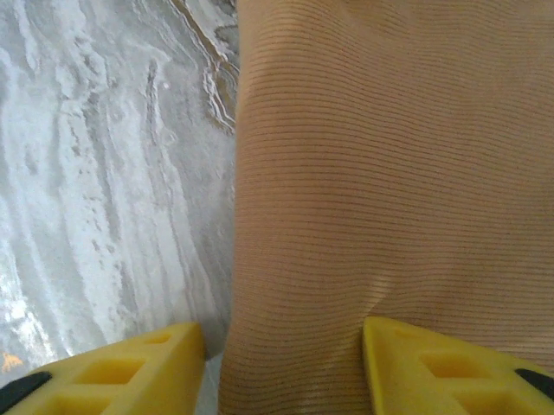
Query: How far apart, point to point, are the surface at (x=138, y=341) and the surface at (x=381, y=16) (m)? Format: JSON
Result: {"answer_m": 0.116}
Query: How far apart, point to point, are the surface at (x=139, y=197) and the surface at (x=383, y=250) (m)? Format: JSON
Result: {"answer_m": 0.070}
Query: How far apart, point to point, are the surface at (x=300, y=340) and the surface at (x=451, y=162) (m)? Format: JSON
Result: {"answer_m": 0.069}
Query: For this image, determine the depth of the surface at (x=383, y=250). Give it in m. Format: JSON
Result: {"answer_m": 0.091}
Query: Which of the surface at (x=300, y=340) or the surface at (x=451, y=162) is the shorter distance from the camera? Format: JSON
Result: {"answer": "surface at (x=300, y=340)"}
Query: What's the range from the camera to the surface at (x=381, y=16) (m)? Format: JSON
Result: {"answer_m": 0.106}
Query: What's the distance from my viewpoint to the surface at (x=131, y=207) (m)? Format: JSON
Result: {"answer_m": 0.096}
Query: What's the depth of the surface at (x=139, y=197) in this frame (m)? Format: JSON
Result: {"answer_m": 0.097}
